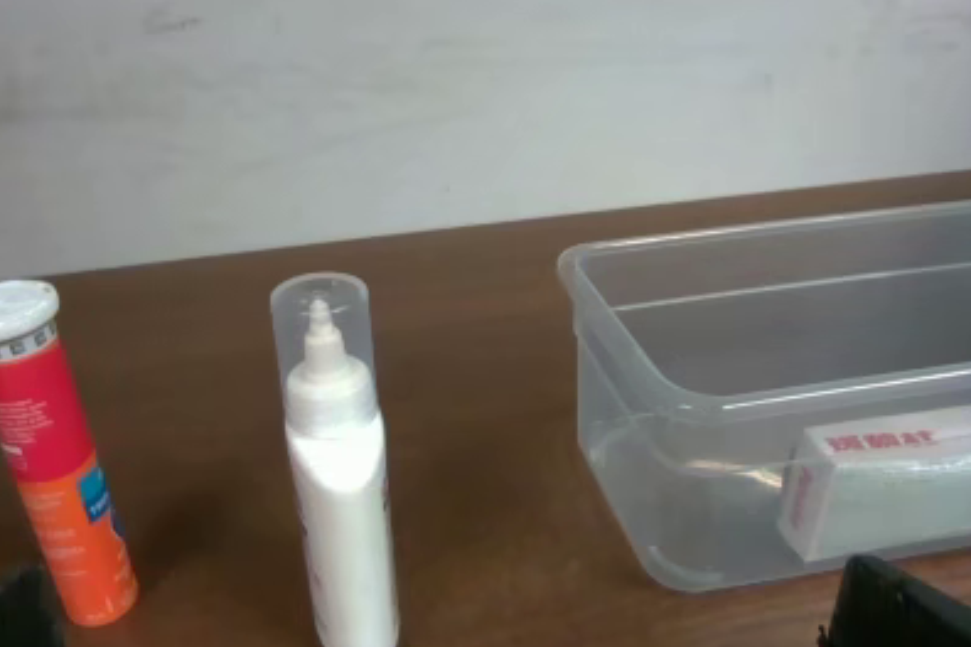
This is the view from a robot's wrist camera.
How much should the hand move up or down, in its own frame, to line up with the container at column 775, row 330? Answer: Move 108 mm down.
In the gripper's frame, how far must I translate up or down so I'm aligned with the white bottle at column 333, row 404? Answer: Move 55 mm down.
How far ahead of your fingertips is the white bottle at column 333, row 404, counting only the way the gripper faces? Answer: Something like 133 mm.
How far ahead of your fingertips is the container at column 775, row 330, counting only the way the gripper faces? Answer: Something like 288 mm.
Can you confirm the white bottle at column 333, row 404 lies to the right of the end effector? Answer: No.
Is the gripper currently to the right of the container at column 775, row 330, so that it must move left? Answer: No.
